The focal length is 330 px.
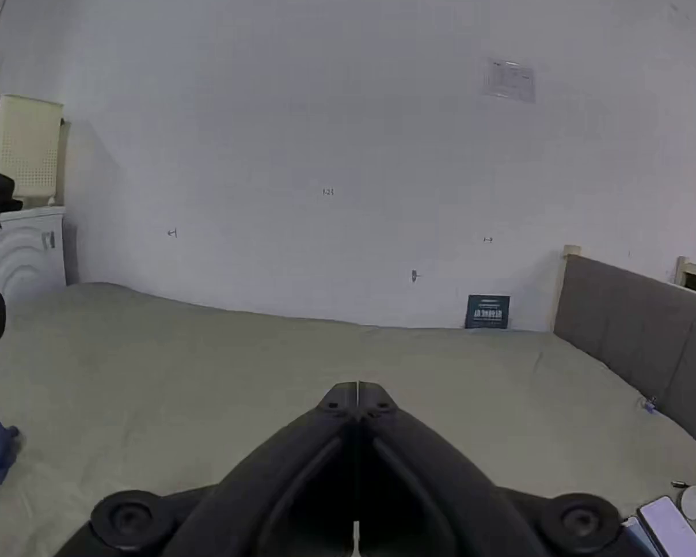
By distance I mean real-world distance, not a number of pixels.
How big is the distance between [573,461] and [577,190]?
1.059m

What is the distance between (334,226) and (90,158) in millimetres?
1218

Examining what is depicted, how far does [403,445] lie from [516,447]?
0.614 meters

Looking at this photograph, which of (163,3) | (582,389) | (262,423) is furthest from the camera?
(163,3)

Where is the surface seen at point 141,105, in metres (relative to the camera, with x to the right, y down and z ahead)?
(-0.902, -0.712, 1.089)

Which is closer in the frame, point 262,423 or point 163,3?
point 262,423

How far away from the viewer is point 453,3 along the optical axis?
36.65 inches

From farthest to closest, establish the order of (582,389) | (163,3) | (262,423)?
(163,3) → (582,389) → (262,423)

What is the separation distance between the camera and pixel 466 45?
0.975 metres

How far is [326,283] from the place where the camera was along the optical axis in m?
1.206

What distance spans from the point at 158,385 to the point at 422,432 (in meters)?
0.745

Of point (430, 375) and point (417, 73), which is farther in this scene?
point (417, 73)

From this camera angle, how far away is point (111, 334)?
81.6 centimetres

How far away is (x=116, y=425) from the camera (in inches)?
18.87

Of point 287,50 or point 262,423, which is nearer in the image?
point 262,423

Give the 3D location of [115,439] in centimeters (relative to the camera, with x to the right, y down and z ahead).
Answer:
(-41.1, 29.7, 44.7)

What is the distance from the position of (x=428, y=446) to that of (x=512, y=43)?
1.445 metres

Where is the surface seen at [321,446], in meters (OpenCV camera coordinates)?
(-0.007, 0.043, 0.077)

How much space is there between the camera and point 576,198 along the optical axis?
108.0cm

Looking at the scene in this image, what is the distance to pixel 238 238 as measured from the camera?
1.188 metres

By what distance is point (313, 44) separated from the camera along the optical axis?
1007 mm

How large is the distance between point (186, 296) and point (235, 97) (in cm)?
81.8

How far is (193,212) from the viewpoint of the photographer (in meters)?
1.177
